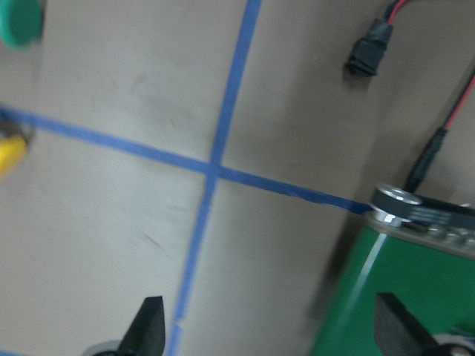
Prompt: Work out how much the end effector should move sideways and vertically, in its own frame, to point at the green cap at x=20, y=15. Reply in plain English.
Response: Move 0.156 m to the left and 0.156 m up.

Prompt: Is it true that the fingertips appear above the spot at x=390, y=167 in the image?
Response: No.

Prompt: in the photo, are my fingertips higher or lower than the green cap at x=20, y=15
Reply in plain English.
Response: The fingertips are lower in the photo.

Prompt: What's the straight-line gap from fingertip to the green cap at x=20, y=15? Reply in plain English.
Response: Looks like 0.235 m.

